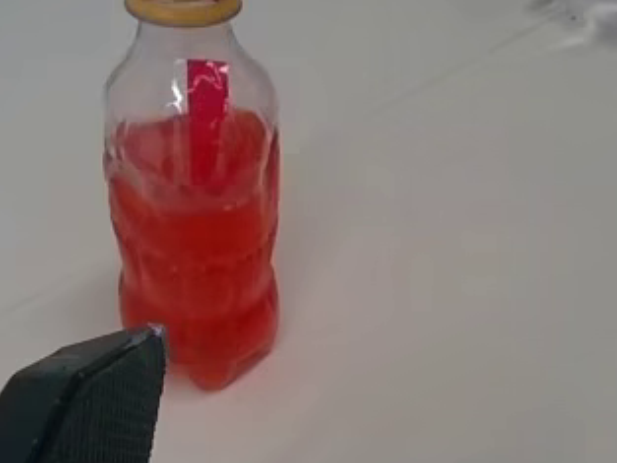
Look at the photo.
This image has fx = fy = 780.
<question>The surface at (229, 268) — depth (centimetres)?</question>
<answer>26 centimetres</answer>
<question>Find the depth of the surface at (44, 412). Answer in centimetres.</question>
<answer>7 centimetres</answer>
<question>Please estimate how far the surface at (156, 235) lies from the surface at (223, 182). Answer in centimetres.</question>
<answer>3 centimetres</answer>
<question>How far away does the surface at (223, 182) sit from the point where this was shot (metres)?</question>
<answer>0.24 metres</answer>
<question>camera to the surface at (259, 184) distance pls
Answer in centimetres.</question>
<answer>25 centimetres</answer>
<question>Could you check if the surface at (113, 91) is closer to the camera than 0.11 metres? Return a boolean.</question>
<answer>false</answer>
